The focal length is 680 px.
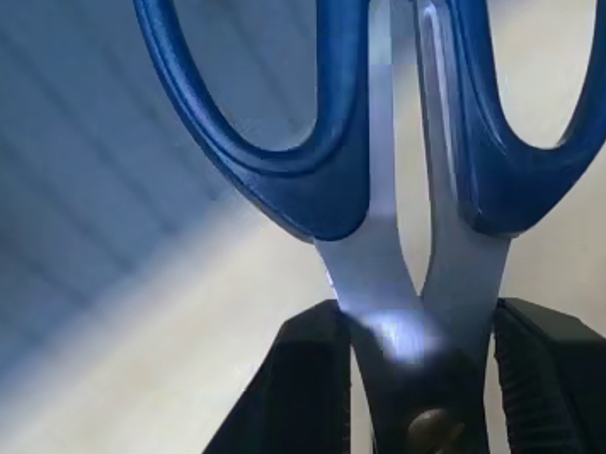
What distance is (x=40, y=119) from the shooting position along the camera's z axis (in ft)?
0.817

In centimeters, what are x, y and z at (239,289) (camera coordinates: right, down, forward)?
(-2.7, 2.7, 29.2)

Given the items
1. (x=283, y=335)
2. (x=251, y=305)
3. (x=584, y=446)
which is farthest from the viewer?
(x=251, y=305)

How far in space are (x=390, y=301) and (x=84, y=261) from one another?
22.8cm

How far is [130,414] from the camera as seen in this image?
0.912ft

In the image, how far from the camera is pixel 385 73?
0.084 metres

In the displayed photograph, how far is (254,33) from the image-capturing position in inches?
10.82

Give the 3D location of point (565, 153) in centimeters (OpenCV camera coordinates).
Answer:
(3.4, -0.9, 8.4)

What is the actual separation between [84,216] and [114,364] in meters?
0.066

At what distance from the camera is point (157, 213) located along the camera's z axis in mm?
298

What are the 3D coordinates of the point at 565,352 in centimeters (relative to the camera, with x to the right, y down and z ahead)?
(3.1, 1.5, 7.5)

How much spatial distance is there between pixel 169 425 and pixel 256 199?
0.207 m

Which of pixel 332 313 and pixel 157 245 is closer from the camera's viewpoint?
pixel 332 313

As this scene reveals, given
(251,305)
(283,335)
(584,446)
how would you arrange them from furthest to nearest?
(251,305), (283,335), (584,446)

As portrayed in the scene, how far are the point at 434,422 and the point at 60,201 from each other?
0.215 meters

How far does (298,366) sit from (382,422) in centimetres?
1.9

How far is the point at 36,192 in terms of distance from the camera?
264 millimetres

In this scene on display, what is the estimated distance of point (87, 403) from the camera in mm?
290

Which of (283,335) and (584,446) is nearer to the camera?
(584,446)

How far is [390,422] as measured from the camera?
0.090 metres

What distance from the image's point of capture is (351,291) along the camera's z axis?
0.286 ft

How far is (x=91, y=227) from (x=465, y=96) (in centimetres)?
22.9
